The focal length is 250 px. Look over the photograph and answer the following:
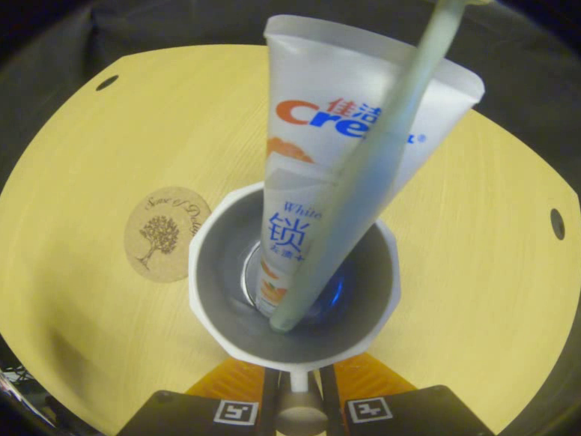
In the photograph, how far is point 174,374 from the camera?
0.494 feet

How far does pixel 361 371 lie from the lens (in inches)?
3.29

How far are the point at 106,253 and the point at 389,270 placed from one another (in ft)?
0.813

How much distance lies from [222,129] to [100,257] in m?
0.198

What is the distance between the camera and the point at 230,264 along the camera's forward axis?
0.110m

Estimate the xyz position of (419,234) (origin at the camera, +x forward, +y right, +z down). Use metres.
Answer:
(0.193, 0.115, 0.014)

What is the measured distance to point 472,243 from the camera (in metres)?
0.189

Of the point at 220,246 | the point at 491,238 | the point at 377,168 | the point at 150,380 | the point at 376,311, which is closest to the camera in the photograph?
the point at 377,168

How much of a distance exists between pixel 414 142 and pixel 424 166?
21.5cm

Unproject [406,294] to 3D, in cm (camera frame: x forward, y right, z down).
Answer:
(17.5, 9.7, 7.0)

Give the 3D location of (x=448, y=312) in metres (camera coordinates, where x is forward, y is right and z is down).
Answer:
(0.167, 0.144, 0.092)

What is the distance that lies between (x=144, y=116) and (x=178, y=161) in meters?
0.124

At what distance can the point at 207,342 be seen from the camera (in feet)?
0.535

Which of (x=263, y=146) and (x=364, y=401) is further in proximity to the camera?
(x=263, y=146)

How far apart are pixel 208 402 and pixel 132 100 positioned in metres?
0.409

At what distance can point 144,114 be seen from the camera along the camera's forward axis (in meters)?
0.250

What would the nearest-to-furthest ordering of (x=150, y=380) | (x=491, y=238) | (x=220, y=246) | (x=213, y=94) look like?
(x=220, y=246), (x=150, y=380), (x=491, y=238), (x=213, y=94)

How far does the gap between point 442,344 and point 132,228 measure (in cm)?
31.6

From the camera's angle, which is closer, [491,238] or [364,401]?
[364,401]

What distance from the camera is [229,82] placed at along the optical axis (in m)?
0.263

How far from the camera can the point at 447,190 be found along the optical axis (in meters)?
0.209

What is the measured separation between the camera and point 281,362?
0.069 m
